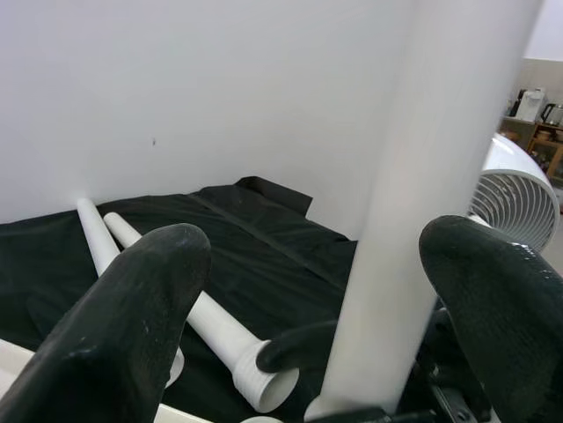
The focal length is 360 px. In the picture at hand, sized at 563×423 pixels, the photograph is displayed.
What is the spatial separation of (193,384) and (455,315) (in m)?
0.309

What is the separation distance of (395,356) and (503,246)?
0.082m

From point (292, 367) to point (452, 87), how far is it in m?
0.188

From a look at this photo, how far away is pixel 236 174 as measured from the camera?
2.609 feet

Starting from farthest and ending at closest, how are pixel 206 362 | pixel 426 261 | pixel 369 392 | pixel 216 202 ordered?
pixel 216 202
pixel 206 362
pixel 369 392
pixel 426 261

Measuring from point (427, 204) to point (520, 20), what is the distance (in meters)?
0.056

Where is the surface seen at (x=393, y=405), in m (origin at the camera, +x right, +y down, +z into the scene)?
(0.048, 0.085, 0.158)

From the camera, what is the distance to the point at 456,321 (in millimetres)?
84

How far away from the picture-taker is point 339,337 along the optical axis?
0.154 metres

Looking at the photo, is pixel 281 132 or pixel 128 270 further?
pixel 281 132

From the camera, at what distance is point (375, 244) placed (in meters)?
0.127

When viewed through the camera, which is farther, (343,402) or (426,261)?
(343,402)

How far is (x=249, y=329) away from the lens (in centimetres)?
42.3

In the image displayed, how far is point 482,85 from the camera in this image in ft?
0.340

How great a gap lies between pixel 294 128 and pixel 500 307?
30.78 inches

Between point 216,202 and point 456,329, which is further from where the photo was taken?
point 216,202

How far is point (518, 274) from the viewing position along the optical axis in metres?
0.067

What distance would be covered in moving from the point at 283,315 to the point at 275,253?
0.162m

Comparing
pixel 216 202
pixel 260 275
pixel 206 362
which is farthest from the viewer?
pixel 216 202

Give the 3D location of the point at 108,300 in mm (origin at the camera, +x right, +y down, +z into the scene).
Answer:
(-30, 15, 60)

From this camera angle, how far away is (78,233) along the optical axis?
537mm

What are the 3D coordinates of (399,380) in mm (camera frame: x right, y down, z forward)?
(48, 70, 149)

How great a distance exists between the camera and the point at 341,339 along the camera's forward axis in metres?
0.152
